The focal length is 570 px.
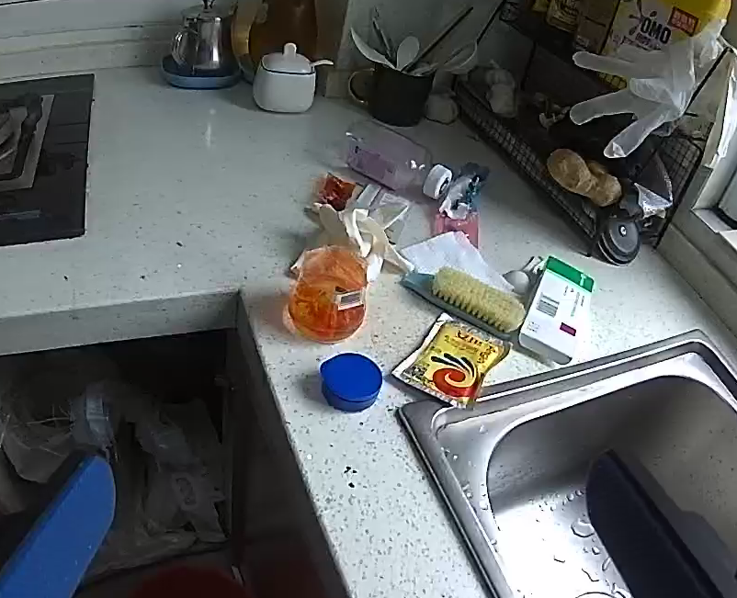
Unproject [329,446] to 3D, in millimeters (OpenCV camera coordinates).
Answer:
(-27, 104, 384)

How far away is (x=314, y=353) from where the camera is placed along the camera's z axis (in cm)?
44.5

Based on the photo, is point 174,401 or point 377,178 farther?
point 174,401

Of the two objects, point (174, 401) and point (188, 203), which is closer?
point (188, 203)

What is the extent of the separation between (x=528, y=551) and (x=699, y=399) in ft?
0.83

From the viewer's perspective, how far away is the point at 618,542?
0.304 ft

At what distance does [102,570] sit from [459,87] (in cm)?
103.0

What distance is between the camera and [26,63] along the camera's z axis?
71.2cm

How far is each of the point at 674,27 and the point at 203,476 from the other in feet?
3.07

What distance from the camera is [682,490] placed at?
1.858 feet

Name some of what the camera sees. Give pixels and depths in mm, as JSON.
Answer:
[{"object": "blue round lid", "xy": [351, 381], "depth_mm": 407}, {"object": "pale crumpled glove", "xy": [358, 230], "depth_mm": 525}, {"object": "yellow bristle brush", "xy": [473, 299], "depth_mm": 497}, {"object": "steel sink", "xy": [698, 418], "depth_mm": 541}, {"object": "speckled white countertop", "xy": [202, 207], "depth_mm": 558}, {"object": "orange plastic jar", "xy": [326, 294], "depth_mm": 422}]

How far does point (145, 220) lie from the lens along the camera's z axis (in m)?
0.52

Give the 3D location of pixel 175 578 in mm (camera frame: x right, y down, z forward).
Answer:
(-309, 454, 784)

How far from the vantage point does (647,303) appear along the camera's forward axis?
0.60 m

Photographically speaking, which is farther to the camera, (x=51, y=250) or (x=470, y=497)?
(x=51, y=250)

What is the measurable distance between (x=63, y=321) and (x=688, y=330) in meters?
0.65

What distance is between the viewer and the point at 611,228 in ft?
2.08

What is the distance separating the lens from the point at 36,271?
0.44 metres
